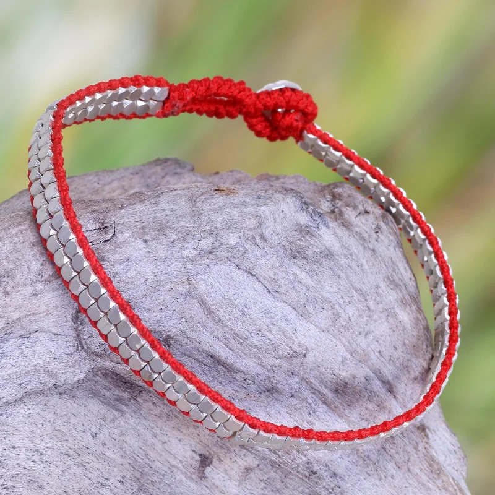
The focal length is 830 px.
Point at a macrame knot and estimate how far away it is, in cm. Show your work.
Position in the image: (245, 103)
Opposite edges: (168, 94), (315, 117)
Apparent size = sqrt((315 - 168)^2 + (117 - 94)^2) = 149 px
Physical size ≈ 2.2 cm
Depth = focal length * physical size / apparent size = 830 * 2.2 / 149 = 12.3 cm
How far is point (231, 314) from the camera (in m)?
0.106
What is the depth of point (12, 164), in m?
0.162
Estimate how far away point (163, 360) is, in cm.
10.0
